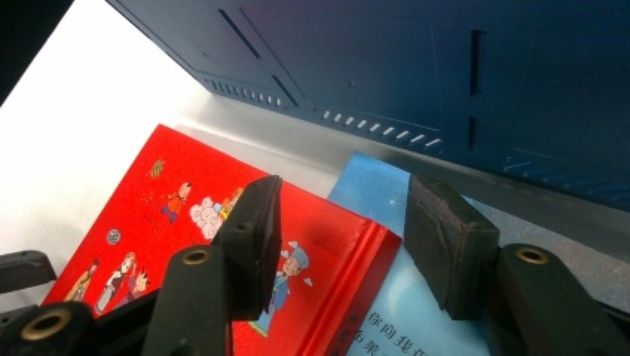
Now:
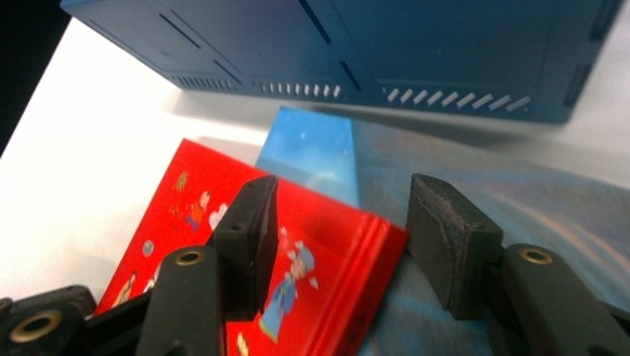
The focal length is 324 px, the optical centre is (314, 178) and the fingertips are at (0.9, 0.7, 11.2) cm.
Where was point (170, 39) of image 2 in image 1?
[219, 41]
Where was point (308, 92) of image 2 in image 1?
[387, 135]
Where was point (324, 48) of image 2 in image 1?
[460, 98]
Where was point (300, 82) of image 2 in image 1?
[386, 123]
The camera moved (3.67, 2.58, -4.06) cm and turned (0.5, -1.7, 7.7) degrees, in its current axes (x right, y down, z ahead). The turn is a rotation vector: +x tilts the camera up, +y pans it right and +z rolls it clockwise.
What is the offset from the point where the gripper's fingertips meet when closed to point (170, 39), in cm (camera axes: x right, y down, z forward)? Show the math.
Match in image 1: (219, 41)
Lens distortion: small
Without the rotation = (219, 41) rotated by (-0.5, 1.7, -7.7) degrees = (213, 59)
Shift in x = 213 - 170 = 43 px
Pixels from centre = 213 - 314 = -101 px
Depth = (focal length * move right - pixels from centre * move ahead) / shift = (324 * 3.67 - (-101) * (-4.06)) / 43 = (1189.08 - 410.06) / 43 = 779.02 / 43 = 18.1 cm
Right of the camera ≈ -8.2 cm
Down from the camera ≈ -7.9 cm
From the fingertips = (right, down, depth) - fingertips = (-8.2, -7.9, 18.1) - (0.9, 0.7, 11.2) = (-9.1, -8.6, 6.9) cm
Would closing now pinch that exact spot? no
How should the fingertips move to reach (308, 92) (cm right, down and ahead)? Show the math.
Match in image 1: (387, 135)
Lens distortion: small
Without the rotation = (387, 135) rotated by (-0.5, 1.7, -7.7) degrees = (391, 127)
Shift in x = 391 - 308 = 83 px
Pixels from centre = 391 - 314 = 77 px
Depth = (focal length * move right - pixels from centre * move ahead) / shift = (324 * 3.67 - 77 * (-4.06)) / 83 = (1189.08 - (-312.62)) / 83 = 1501.7 / 83 = 18.1 cm
Right of the camera = (x - centre x) * depth / focal length = (308 - 314) * 18.1 / 324 = -0.3 cm
Down from the camera = (y - centre y) * depth / focal length = (92 - 178) * 18.1 / 324 = -4.8 cm
From the fingertips = (right, down, depth) - fingertips = (-0.3, -4.8, 18.1) - (0.9, 0.7, 11.2) = (-1.2, -5.5, 6.9) cm
Would closing now pinch that exact spot? no
